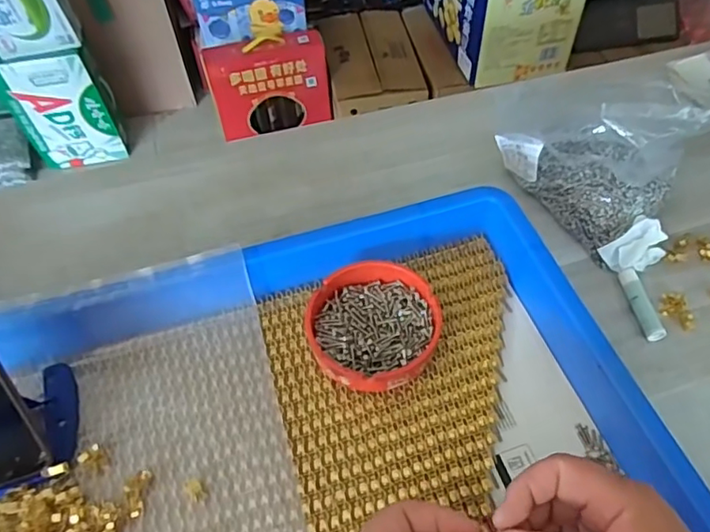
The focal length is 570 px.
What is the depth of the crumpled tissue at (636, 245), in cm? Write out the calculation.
Opposite edges: (604, 263), (660, 221)
True size: about 6.2 cm
Size in pixels = sqrt((660 - 604)^2 + (263 - 221)^2) = 70 px
Depth = focal length * true size / size in pixels = 570 * 6.2 / 70 = 50.5 cm
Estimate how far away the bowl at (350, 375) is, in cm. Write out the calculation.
Opposite edges: (303, 325), (443, 324)
True size: about 10.7 cm
Size in pixels = sqrt((443 - 303)^2 + (325 - 324)^2) = 140 px
Depth = focal length * true size / size in pixels = 570 * 10.7 / 140 = 43.6 cm
